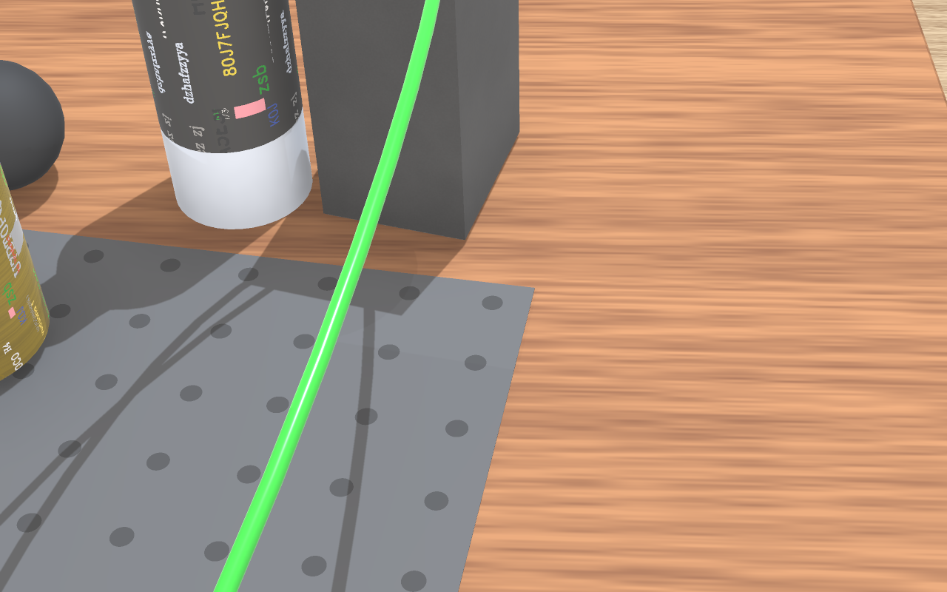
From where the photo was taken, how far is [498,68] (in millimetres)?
571

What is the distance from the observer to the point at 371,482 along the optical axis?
0.481 meters

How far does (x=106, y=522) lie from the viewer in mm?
471

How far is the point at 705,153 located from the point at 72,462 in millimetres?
301

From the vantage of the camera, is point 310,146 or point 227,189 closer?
point 227,189

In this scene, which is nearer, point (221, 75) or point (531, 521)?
point (531, 521)

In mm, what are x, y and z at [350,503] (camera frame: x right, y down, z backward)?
(-42, 71, -474)

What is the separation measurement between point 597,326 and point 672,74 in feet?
0.589

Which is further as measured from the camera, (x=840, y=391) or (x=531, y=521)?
(x=840, y=391)

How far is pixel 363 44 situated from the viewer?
0.522 m

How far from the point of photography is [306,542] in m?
0.462

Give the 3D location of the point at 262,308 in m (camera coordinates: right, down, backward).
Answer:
(-0.084, 0.005, -0.548)

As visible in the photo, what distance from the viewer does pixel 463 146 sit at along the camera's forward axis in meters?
0.543

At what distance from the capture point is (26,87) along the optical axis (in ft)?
1.906

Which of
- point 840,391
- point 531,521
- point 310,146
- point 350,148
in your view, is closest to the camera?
point 531,521

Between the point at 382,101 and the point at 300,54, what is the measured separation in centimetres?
16.2

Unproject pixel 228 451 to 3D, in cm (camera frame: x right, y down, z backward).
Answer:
(-8.7, 5.5, -49.3)

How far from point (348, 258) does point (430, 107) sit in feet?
0.823

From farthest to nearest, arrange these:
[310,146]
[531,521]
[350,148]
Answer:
[310,146] → [350,148] → [531,521]

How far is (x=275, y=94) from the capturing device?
0.553 metres

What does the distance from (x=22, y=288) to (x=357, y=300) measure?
4.99 inches

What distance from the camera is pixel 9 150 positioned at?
576 millimetres

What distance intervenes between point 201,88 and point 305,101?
12.0 cm
